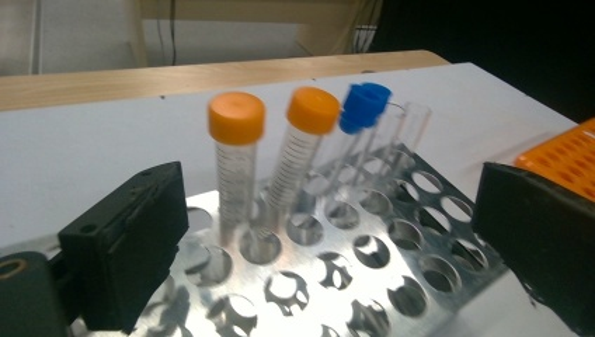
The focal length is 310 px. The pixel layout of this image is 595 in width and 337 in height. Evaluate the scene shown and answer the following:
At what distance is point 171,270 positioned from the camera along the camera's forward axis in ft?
0.398

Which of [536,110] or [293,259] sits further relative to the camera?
[536,110]

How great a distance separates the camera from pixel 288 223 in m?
0.147

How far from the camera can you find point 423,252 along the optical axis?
15.0cm

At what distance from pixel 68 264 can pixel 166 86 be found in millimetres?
363

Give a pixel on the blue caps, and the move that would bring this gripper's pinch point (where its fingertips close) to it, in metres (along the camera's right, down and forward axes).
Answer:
(365,106), offset (0.021, -0.030, 0.025)

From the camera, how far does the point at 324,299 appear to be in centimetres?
12.2

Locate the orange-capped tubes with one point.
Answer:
(236, 141)

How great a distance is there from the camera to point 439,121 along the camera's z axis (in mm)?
412

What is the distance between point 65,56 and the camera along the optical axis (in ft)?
5.180

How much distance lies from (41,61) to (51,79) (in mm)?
1595

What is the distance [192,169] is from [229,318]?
0.170 metres

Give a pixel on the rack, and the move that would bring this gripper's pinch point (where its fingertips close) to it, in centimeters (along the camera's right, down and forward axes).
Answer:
(392,270), offset (3.3, 4.4, 2.7)

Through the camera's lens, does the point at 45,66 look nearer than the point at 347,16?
Yes

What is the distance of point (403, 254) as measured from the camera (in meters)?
0.146

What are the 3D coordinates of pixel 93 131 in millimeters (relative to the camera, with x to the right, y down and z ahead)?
(-181, -33, 268)

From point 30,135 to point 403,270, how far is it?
30.0 centimetres

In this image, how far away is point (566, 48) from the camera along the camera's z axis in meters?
0.929

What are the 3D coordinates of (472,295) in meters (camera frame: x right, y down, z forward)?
(0.081, 0.059, 0.140)

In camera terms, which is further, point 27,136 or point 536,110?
point 536,110
